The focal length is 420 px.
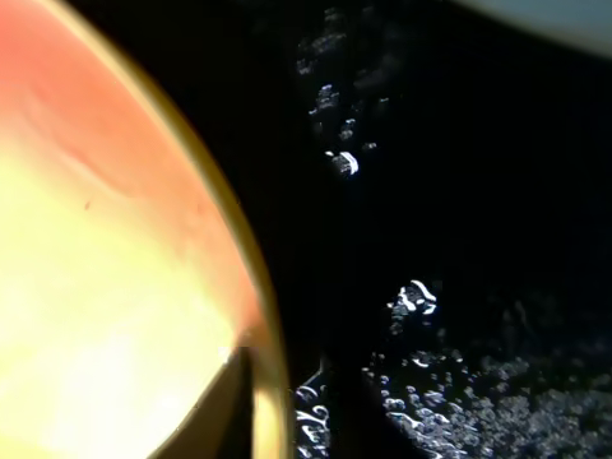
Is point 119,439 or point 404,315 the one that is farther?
point 119,439

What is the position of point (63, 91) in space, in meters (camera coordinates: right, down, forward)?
(-0.050, -0.029, 0.081)

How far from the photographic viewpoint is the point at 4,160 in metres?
0.096

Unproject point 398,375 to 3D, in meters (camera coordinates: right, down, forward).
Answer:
(0.020, 0.031, 0.090)

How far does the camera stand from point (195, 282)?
9.1 centimetres

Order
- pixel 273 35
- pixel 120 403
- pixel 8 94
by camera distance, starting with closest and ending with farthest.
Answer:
pixel 273 35
pixel 8 94
pixel 120 403

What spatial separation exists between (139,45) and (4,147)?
0.161 feet

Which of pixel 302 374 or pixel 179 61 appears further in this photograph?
pixel 302 374

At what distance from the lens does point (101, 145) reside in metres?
0.084

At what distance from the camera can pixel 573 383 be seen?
0.257ft

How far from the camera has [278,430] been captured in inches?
3.90

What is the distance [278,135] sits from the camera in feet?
0.245

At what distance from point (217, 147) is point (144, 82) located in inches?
0.72

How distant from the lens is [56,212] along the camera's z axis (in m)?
0.096

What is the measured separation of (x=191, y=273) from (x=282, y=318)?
0.073 feet

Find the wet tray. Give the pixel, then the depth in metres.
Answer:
(483,256), 0.073 metres

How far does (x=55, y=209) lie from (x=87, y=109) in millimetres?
30

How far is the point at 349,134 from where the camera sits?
0.071m
